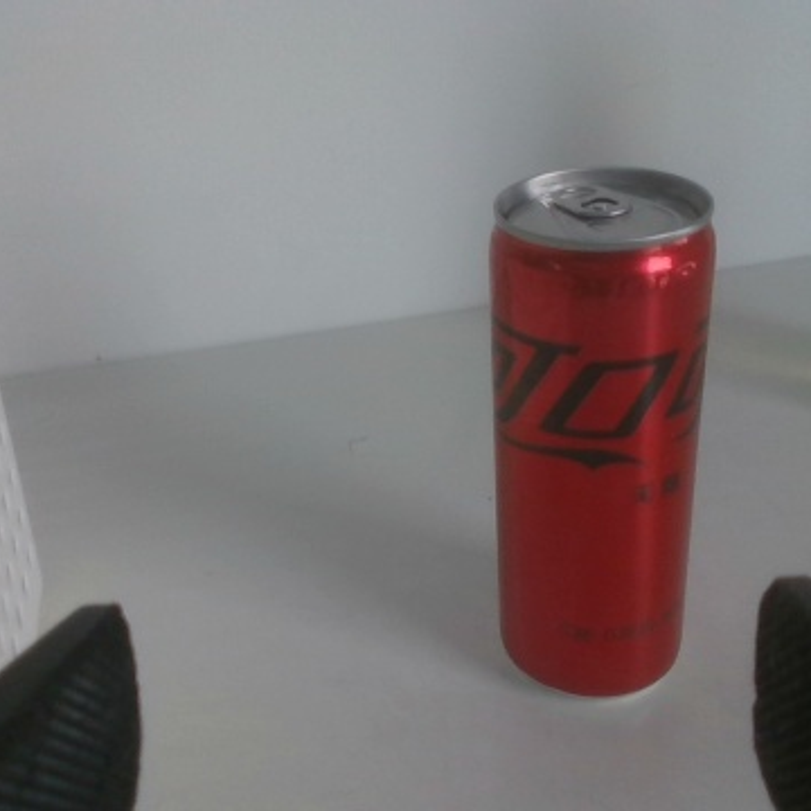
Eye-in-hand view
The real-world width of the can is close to 5 centimetres.
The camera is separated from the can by 25 centimetres.
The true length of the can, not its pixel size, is 16 centimetres.
